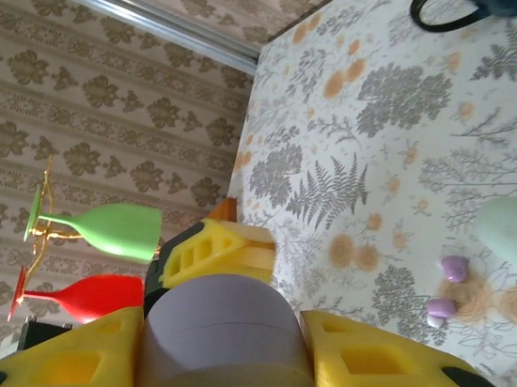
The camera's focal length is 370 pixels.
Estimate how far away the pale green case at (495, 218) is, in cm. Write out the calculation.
Physical size ≈ 4.0 cm
Edge pixels: (495, 198), (495, 254)
Size in pixels = 254 - 198 = 56 px
Distance = focal length · physical size / size in pixels = 370 · 4.0 / 56 = 26.4 cm
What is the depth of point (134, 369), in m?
0.072
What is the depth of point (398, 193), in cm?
37.5
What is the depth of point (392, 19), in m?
0.446
